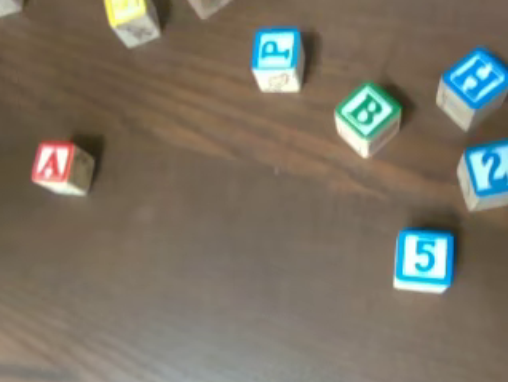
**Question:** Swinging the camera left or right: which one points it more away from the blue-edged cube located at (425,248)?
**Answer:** Left.

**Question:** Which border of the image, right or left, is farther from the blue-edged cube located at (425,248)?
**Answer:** Left.

